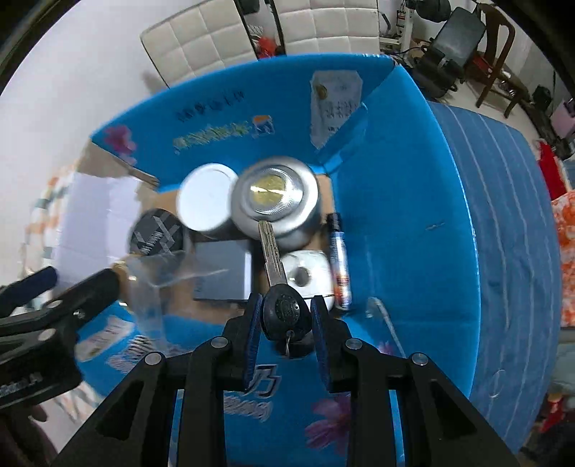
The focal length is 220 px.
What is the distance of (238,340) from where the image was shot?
8.2 cm

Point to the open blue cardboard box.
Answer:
[395, 200]

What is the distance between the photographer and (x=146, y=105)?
0.17 metres

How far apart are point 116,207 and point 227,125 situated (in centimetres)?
17.1

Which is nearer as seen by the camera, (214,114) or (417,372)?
(417,372)

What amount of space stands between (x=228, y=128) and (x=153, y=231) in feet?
0.43

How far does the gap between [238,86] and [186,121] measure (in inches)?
2.75

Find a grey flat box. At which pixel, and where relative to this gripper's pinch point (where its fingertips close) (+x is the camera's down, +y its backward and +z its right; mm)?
[223,271], offset (-14, -49, -52)

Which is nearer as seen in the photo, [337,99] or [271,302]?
[271,302]

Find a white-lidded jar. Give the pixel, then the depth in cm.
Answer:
(206, 202), 18.9 cm

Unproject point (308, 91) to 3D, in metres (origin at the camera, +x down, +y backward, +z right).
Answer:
(-0.134, -0.160, 0.020)

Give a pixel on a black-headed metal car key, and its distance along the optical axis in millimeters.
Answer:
(283, 310), 118 millimeters

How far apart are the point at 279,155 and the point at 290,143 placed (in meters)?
0.02

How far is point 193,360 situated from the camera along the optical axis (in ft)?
0.22

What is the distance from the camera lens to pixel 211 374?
61 mm

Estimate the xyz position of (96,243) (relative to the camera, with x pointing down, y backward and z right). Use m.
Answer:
(-0.001, -0.193, -0.225)

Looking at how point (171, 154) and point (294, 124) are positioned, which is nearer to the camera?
point (294, 124)

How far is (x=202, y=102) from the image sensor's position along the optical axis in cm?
17.2

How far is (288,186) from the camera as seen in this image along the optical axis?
6.28 inches

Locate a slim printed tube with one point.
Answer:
(340,262)

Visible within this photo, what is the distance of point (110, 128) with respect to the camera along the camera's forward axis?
0.18 metres

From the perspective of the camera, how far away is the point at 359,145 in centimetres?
15.7

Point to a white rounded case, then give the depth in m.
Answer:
(306, 274), 0.175 m
